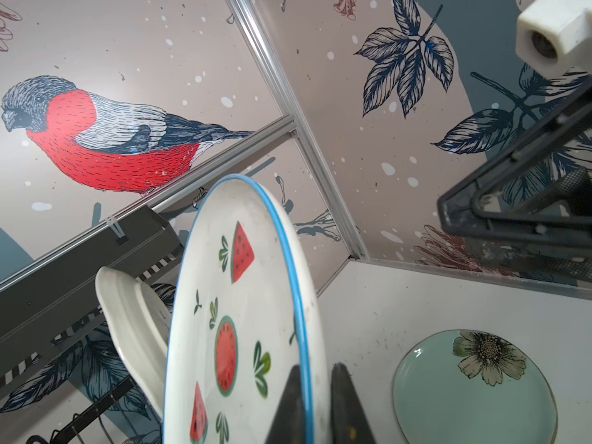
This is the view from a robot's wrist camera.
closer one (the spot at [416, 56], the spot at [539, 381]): the spot at [539, 381]
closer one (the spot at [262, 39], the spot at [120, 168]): the spot at [120, 168]
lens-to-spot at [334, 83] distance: 59 cm
